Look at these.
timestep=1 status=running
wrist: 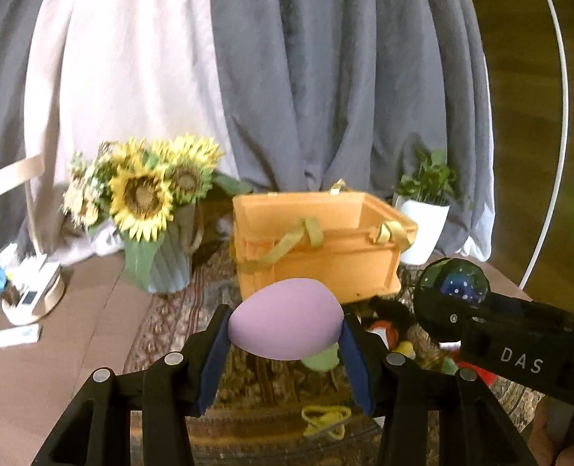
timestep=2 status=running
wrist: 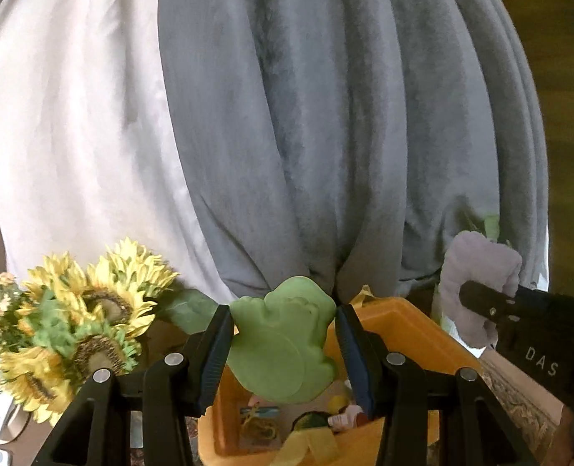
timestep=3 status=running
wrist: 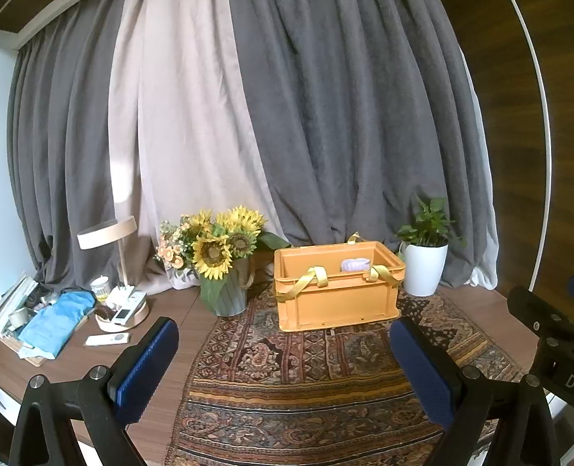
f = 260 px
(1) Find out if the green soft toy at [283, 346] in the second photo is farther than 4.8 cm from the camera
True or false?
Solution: true
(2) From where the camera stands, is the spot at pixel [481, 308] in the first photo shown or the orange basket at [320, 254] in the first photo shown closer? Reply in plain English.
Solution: Of the orange basket at [320, 254] in the first photo shown and the spot at pixel [481, 308] in the first photo shown, the one nearer the lens is the spot at pixel [481, 308] in the first photo shown.
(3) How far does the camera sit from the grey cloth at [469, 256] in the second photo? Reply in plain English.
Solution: The z-distance from the camera to the grey cloth at [469, 256] in the second photo is 14.2 cm.
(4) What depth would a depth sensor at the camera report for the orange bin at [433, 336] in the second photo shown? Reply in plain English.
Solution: The z-distance from the camera to the orange bin at [433, 336] in the second photo shown is 26.8 cm.
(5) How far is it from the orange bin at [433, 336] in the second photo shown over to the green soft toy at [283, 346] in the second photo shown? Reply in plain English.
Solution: The distance separating the orange bin at [433, 336] in the second photo shown and the green soft toy at [283, 346] in the second photo shown is roughly 26.9 cm.
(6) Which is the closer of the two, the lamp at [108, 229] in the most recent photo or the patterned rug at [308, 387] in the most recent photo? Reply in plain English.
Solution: Of the lamp at [108, 229] in the most recent photo and the patterned rug at [308, 387] in the most recent photo, the one in front from the camera's view is the patterned rug.
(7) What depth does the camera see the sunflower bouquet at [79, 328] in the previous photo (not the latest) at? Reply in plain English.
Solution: Relative to the camera, the sunflower bouquet at [79, 328] in the previous photo (not the latest) sits at a depth of 14.6 cm.
